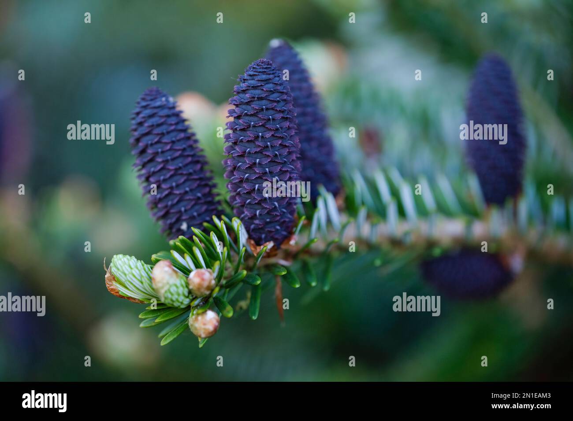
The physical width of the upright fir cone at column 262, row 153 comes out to 2.1 centimeters.
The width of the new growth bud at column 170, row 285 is 0.9 centimeters.
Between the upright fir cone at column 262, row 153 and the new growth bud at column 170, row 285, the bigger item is the upright fir cone.
